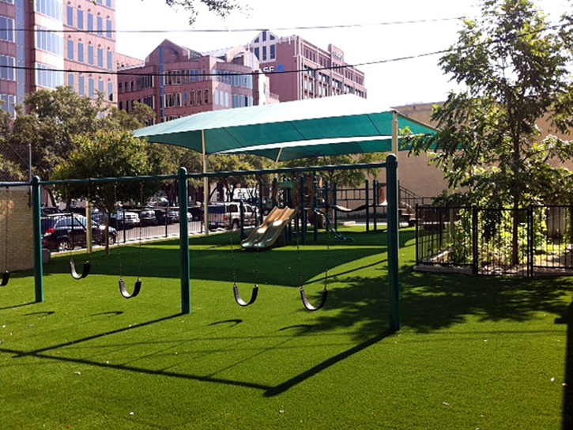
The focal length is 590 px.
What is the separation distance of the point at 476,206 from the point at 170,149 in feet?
149

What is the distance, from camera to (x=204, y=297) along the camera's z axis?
36.0 ft

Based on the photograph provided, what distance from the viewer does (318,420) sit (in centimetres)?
504

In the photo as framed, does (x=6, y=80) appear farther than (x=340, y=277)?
Yes

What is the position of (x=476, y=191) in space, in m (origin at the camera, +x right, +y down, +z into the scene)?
(4.41, -0.54, 13.79)

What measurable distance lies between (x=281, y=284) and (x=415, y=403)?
272 inches

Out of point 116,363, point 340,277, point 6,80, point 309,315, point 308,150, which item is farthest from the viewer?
point 6,80

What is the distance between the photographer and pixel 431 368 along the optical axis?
20.7ft

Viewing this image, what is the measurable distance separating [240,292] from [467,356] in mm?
5533

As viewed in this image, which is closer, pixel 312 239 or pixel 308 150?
pixel 312 239

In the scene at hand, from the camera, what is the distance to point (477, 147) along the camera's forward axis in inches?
552

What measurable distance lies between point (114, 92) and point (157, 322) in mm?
67013

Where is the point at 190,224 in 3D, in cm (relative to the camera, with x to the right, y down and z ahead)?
(-604, 57, 3747)

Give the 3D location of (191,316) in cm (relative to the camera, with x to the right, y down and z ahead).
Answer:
(-149, 160, 935)

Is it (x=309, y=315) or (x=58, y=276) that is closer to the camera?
(x=309, y=315)

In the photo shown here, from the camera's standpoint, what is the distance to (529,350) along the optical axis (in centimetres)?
682

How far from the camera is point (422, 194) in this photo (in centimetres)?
4447

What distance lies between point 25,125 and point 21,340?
124 feet

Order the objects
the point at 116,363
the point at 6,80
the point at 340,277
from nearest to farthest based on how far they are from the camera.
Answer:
the point at 116,363 → the point at 340,277 → the point at 6,80

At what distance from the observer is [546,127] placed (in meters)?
34.8

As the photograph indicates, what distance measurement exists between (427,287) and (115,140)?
11587 millimetres

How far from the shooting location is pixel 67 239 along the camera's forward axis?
20625 mm

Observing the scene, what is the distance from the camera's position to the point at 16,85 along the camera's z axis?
188ft
